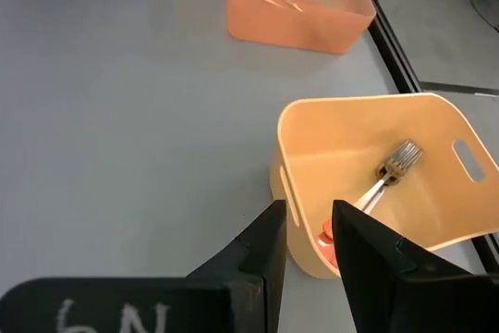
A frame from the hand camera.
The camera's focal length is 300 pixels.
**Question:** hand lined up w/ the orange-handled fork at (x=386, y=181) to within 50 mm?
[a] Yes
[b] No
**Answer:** [b]

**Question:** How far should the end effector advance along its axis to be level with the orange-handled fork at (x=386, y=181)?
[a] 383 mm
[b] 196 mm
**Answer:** [b]

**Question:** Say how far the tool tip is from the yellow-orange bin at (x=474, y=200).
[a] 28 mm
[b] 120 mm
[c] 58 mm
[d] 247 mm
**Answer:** [d]

